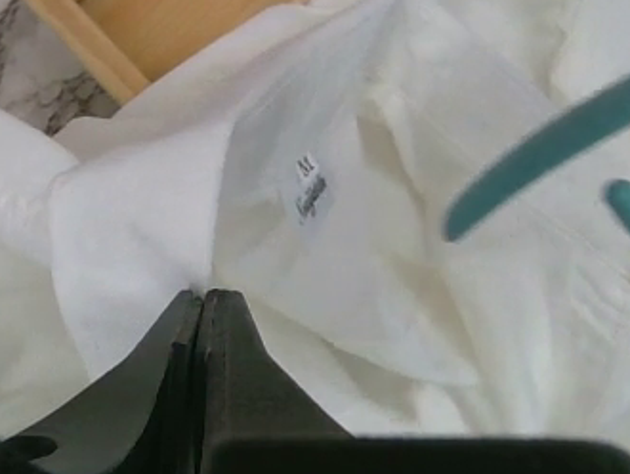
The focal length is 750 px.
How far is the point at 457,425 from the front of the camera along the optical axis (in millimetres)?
305

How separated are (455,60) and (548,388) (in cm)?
13.2

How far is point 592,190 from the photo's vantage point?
30.1 centimetres

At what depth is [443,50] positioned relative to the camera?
0.947 ft

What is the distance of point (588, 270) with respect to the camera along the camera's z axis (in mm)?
297

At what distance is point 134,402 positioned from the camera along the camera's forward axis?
0.286ft

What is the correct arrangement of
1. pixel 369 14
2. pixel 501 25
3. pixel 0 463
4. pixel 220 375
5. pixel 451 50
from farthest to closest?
pixel 501 25 → pixel 451 50 → pixel 369 14 → pixel 220 375 → pixel 0 463

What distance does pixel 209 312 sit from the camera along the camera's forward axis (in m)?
0.128

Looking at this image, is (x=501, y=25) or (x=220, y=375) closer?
(x=220, y=375)

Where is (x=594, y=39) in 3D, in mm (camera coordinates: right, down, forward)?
(127, -91, 352)

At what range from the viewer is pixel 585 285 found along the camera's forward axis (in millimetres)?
297

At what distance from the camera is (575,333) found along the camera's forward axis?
0.300 metres

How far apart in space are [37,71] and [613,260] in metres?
0.279

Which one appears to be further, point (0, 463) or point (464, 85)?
point (464, 85)

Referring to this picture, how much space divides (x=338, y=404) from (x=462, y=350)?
0.182 feet

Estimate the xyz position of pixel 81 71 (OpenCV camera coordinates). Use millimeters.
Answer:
(-118, -84, 366)

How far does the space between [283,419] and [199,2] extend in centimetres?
31.7

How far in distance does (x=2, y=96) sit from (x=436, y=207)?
0.223 metres

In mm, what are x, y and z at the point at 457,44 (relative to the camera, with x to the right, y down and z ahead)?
(54, -73, 289)

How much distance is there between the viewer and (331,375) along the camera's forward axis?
0.928ft

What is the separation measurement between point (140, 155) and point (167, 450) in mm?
103

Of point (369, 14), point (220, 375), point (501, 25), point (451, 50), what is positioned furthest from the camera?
point (501, 25)

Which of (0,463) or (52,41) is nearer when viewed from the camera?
(0,463)
